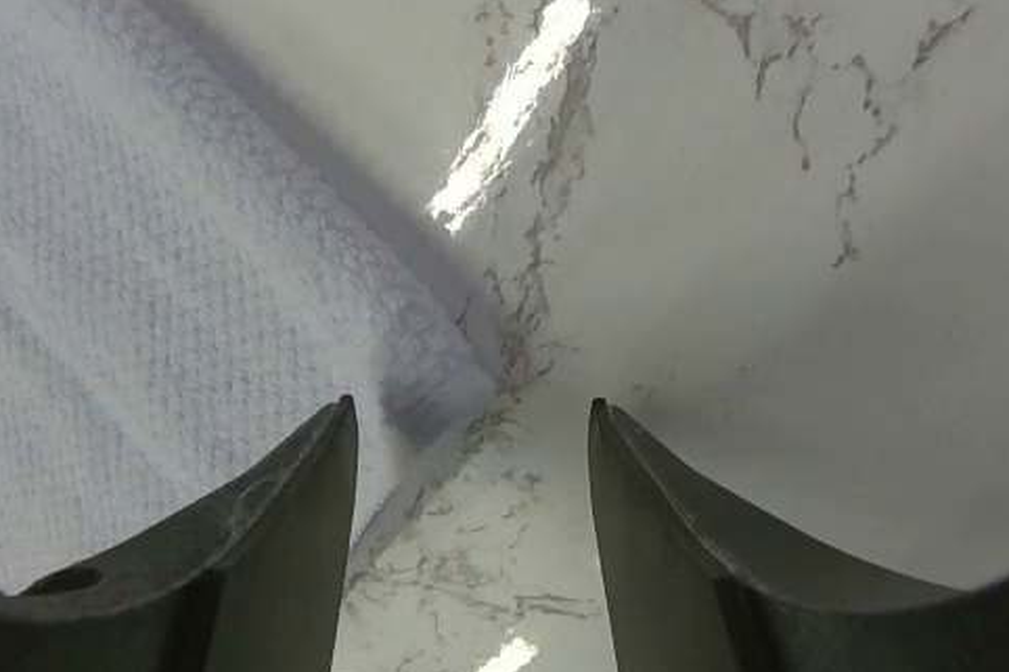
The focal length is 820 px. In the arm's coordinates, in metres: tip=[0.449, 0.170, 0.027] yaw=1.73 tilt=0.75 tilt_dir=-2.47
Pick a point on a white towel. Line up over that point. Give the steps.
White towel: pixel (91, 292)
Where the gripper would land: (502, 403)
Gap right in the picture ≈ -0.106 m
Gap up in the picture ≈ 0.016 m
Picture right, in the arm's axes = (cos(yaw), sin(yaw)) = (cos(1.73), sin(1.73)) = (-0.159, 0.987)
Picture up, in the arm's axes = (-sin(yaw), cos(yaw)) = (-0.987, -0.159)
Move = gap right × picture right + gap up × picture up = -0.106 × (-0.159, 0.987) + 0.016 × (-0.987, -0.159) = (0.001, -0.107) m
Target = tip + move = (0.449, 0.170) + (0.001, -0.107) = (0.450, 0.063) m
Distance to move = √(0.001² + (-0.107)²) = 0.107 m
Already lined up (within 0.02 m)? 0.107 ≥ 0.02, so no
